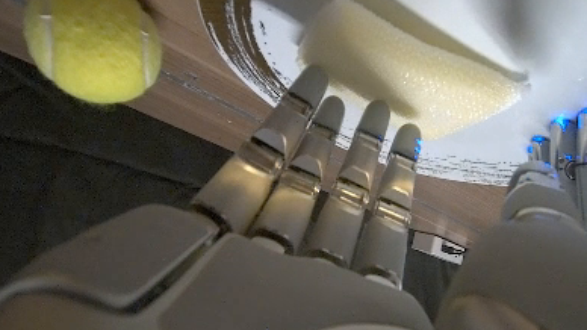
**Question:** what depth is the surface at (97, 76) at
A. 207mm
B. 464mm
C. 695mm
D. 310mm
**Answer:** A.

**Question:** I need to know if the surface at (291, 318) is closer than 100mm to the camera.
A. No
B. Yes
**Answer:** B.

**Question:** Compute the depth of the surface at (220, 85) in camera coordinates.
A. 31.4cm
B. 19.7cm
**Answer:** A.

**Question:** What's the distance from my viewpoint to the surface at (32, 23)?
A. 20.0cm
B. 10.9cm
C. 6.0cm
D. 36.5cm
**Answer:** A.

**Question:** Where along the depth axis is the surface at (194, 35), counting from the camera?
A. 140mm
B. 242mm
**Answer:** B.

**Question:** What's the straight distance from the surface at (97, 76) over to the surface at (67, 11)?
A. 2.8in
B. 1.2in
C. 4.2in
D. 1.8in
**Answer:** B.

